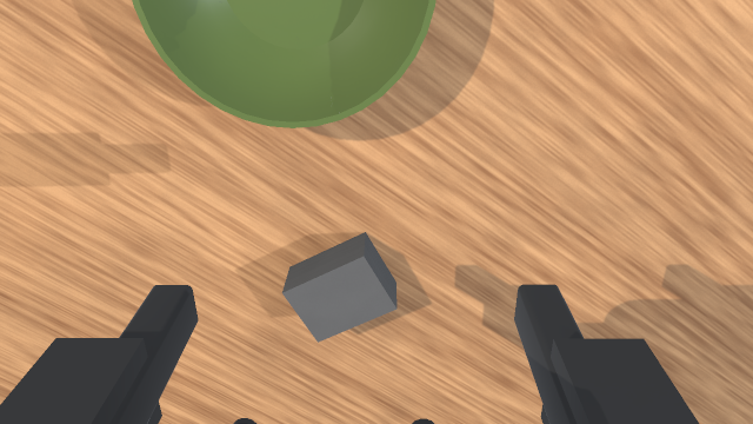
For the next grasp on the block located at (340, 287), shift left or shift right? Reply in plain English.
Pretty sure it's left.
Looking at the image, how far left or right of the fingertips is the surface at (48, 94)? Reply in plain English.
About 169 mm left, I think.
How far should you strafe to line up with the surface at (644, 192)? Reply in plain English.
156 mm right, roughly.
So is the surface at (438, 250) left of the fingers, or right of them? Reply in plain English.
right
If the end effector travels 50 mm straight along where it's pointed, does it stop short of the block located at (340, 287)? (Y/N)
Y
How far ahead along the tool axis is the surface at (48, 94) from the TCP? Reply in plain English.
Still 139 mm.
